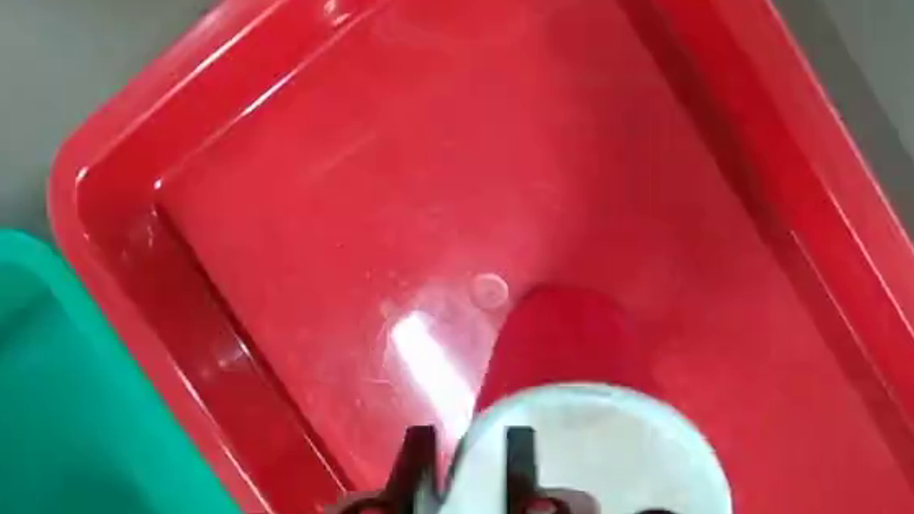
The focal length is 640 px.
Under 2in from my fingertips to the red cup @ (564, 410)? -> Yes
